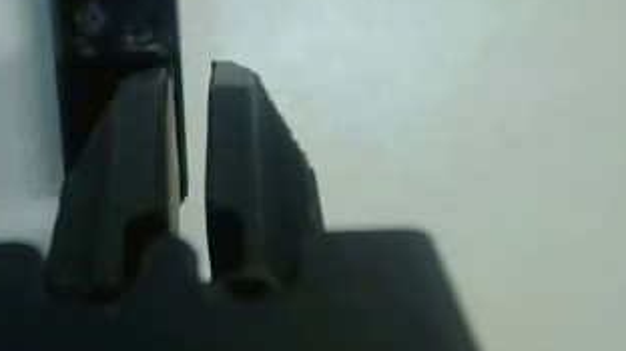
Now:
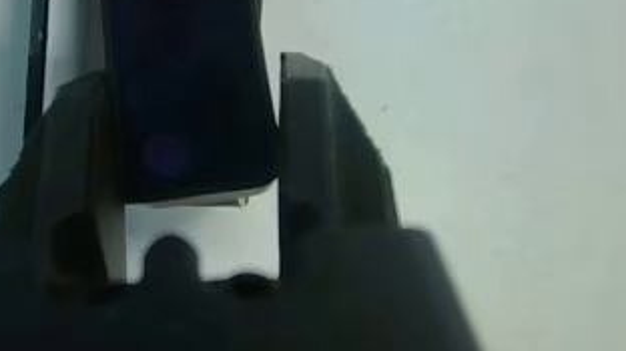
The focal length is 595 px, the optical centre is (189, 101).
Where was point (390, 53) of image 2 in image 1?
out of view
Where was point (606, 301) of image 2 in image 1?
out of view
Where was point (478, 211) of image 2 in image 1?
out of view
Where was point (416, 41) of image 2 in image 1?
out of view
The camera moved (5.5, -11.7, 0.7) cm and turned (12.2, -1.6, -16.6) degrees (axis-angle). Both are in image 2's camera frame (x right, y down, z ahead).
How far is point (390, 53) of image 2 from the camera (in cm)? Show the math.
Same point in image 1: out of view, so can't triangulate
Depth ≈ 16.3 cm
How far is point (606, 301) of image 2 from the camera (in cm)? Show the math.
Same point in image 1: out of view, so can't triangulate
Depth ≈ 17.6 cm
